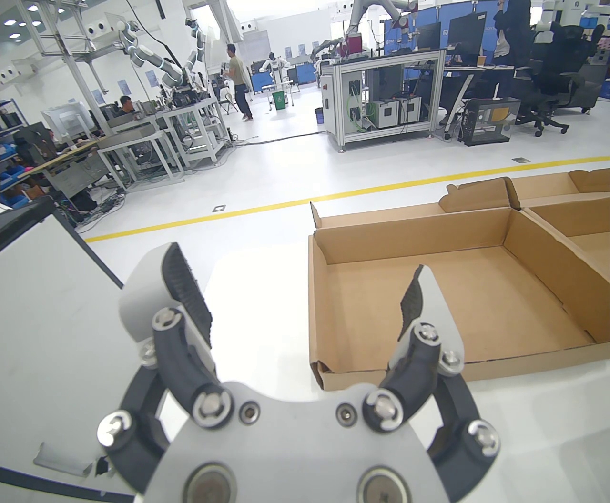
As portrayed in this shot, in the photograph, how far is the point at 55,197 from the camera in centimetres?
268.0

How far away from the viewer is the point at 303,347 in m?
0.303

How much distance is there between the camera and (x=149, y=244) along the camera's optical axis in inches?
82.61

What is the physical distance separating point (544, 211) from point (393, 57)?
2.967 metres

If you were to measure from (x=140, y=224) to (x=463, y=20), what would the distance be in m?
4.115

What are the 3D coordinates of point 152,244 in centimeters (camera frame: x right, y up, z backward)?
(-135.1, 9.3, -207.8)

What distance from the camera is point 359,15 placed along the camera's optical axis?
236.1 cm

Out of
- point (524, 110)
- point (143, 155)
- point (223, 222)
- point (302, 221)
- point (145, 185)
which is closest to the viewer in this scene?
point (302, 221)

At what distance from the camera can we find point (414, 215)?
1.827ft

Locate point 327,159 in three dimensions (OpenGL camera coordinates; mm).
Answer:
(371, 1192, -2832)

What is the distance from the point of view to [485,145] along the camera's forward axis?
240.5 cm

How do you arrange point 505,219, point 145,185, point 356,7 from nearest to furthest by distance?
point 505,219
point 356,7
point 145,185

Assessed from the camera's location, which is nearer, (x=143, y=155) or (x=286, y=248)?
(x=286, y=248)

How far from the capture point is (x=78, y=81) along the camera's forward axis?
2976 mm

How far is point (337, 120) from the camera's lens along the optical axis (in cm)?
275.6

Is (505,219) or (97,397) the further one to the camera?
(97,397)

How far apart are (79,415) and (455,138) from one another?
3.752 m

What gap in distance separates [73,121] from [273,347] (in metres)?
4.756

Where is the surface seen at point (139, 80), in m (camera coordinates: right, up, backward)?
(-2.796, 3.089, -3.781)

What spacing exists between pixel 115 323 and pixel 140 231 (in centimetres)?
224.6

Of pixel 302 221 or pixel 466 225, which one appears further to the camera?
pixel 302 221

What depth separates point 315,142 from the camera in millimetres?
3434

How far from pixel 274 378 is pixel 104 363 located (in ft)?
1.354
